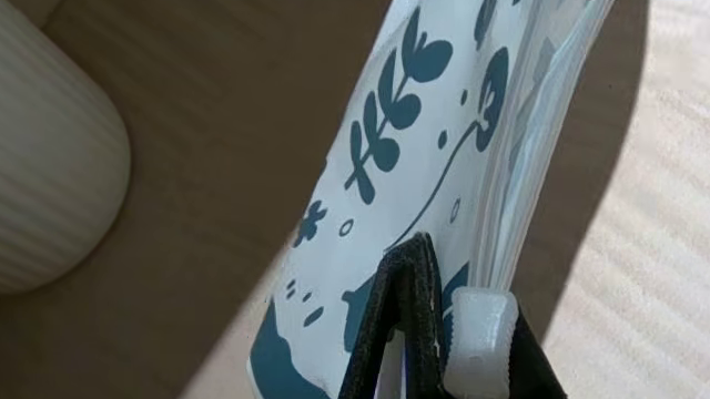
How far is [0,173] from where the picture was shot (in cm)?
21.1

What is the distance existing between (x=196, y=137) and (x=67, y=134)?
49 mm

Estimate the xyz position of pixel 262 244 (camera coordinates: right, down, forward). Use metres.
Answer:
(-0.031, 0.016, 0.246)

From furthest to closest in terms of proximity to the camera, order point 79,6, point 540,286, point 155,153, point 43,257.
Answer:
point 79,6 > point 155,153 > point 43,257 > point 540,286

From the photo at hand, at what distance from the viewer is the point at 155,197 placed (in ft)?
0.864

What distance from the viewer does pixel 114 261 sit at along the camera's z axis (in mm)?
257

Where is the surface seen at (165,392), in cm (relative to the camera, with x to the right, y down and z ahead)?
(-6.2, 6.4, 23.4)

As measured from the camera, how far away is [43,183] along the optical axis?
0.226 meters

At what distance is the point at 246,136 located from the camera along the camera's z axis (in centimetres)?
26.4

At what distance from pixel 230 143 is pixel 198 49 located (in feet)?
0.145

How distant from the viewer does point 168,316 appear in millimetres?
244

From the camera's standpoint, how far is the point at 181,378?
23.4 cm

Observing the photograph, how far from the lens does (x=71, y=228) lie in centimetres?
24.4

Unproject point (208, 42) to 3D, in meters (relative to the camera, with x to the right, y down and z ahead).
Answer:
(-0.056, -0.059, 0.285)

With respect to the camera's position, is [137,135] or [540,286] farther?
[137,135]

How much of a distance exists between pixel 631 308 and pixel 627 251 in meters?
0.018

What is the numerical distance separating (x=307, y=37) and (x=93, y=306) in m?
0.124

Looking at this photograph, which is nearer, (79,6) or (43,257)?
(43,257)

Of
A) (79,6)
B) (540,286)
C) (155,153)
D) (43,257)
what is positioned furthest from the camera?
(79,6)

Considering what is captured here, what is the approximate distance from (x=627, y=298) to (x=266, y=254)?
0.381 feet

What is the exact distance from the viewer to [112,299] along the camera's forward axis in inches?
9.91

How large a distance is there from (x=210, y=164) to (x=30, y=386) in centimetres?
9.9
